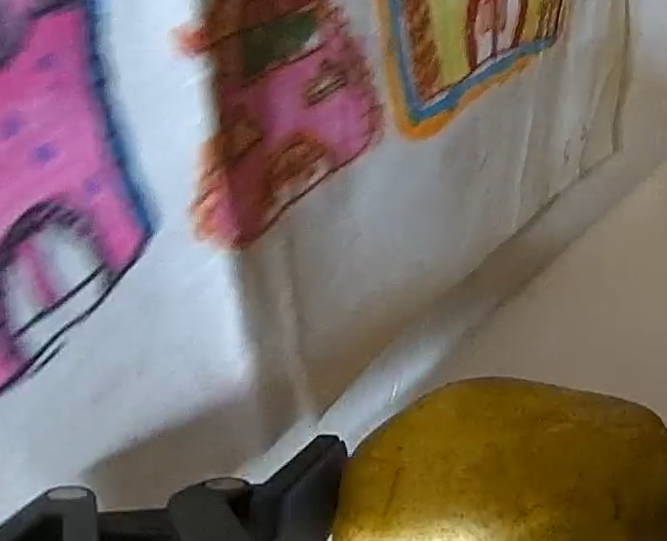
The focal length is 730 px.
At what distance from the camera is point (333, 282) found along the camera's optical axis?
156 mm

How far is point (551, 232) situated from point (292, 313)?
0.438 ft

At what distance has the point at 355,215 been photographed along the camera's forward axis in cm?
15.6

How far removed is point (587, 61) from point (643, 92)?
69mm

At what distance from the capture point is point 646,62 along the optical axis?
0.270m

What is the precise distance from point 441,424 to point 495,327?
0.106 m

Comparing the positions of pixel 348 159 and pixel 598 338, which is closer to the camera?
pixel 348 159

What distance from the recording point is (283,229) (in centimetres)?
14.1

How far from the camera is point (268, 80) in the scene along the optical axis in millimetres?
128

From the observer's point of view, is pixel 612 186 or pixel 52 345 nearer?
pixel 52 345

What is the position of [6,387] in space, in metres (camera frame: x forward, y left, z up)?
(0.110, 0.055, -0.018)

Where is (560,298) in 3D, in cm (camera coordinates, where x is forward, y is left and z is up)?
(23.7, -7.7, -1.0)

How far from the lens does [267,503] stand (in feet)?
0.368

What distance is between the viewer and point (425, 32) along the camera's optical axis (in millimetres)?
155

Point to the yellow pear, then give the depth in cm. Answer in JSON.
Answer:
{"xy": [512, 507], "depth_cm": 11.3}

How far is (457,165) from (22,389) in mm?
118

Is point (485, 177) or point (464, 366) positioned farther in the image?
point (464, 366)

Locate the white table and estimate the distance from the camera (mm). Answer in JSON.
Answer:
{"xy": [653, 283], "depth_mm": 237}

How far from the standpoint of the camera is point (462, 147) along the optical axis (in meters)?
0.179
